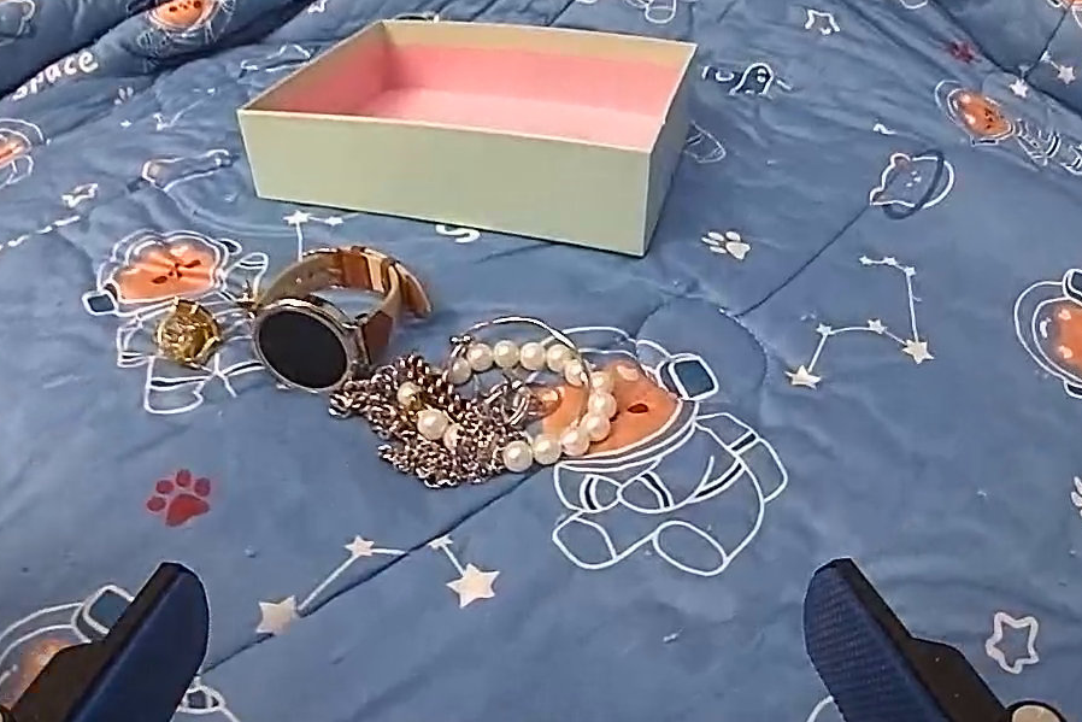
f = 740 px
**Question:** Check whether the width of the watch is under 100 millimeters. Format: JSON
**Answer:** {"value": true}

